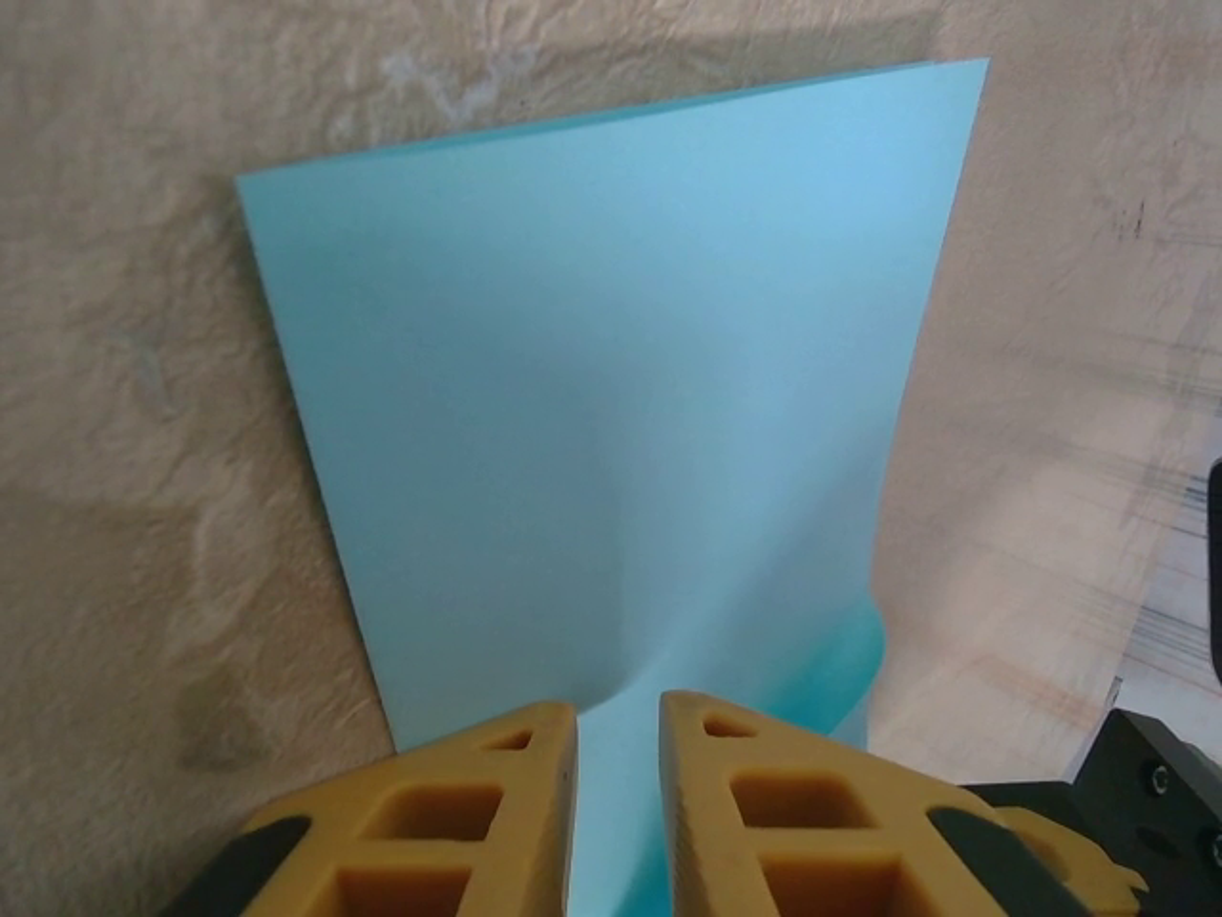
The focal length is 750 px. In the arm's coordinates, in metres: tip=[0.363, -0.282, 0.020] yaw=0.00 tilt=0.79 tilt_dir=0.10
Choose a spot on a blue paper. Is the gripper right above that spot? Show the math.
Blue paper: pixel (611, 344)
Where the gripper would land: (591, 712)
Error right in the picture ≈ 0.001 m
Error up in the picture ≈ 0.048 m
Picture right, in the arm's axes = (cos(yaw), sin(yaw)) = (cos(0.00), sin(0.00)) = (1.000, 0.000)
Picture up, in the arm's axes = (-sin(yaw), cos(yaw)) = (0.000, 1.000)
Move = error right × picture right + error up × picture up = 0.001 × (1.000, 0.000) + 0.048 × (0.000, 1.000) = (0.001, 0.048) m
New position = tip + move = (0.363, -0.282) + (0.001, 0.048) = (0.364, -0.234) m
Distance to move = √(0.001² + 0.048²) = 0.048 m
Lined up (within 0.02 m)? 0.048 ≥ 0.02, so no
